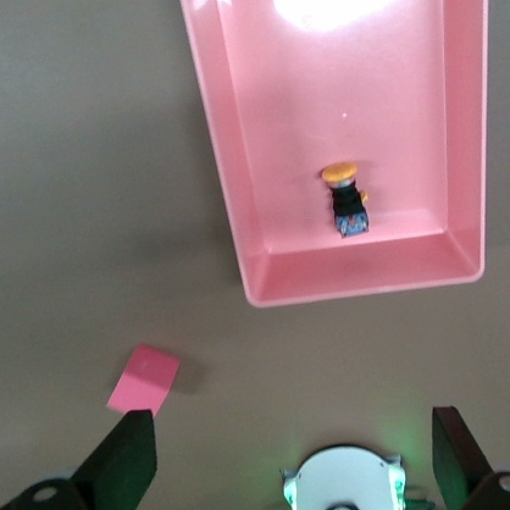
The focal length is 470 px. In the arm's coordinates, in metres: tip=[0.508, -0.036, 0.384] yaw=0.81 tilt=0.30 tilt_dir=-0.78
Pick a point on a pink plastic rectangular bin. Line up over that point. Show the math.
Pink plastic rectangular bin: pixel (339, 54)
Going straight down, the gripper lands at: (313, 153)
Error right in the image ≈ 0.029 m
Error up in the image ≈ 0.102 m
Image right, in the arm's axes = (cos(yaw), sin(yaw)) = (cos(0.81), sin(0.81)) = (0.689, 0.724)
Image up, in the arm's axes = (-sin(yaw), cos(yaw)) = (-0.724, 0.689)
Move = error right × image right + error up × image up = 0.029 × (0.689, 0.724) + 0.102 × (-0.724, 0.689) = (-0.054, 0.091) m
Target = tip + move = (0.508, -0.036) + (-0.054, 0.091) = (0.454, 0.055) m
Distance to move = √((-0.054)² + 0.091²) = 0.106 m
Lined up before the move (within 0.02 m)? 0.106 ≥ 0.02, so no
